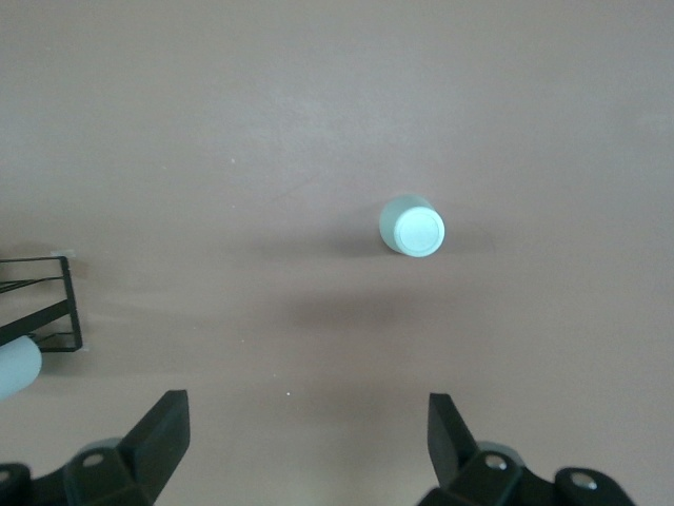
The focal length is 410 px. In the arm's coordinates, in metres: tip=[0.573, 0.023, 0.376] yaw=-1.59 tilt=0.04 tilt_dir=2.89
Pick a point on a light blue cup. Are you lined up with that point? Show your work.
Light blue cup: pixel (411, 226)
Going straight down, the gripper lands at: (331, 254)
Offset right in the image ≈ 0.089 m
Offset up in the image ≈ 0.044 m
Image right, in the arm's axes = (cos(yaw), sin(yaw)) = (cos(-1.59), sin(-1.59)) = (-0.019, -1.000)
Image up, in the arm's axes = (-sin(yaw), cos(yaw)) = (1.000, -0.019)
Move = offset right × image right + offset up × image up = 0.089 × (-0.019, -1.000) + 0.044 × (1.000, -0.019) = (0.042, -0.090) m
Goal = tip + move = (0.573, 0.023) + (0.042, -0.090) = (0.615, -0.067) m
Distance to move = √(0.042² + (-0.090)²) = 0.099 m
Lined up (within 0.02 m)? 0.099 ≥ 0.02, so no
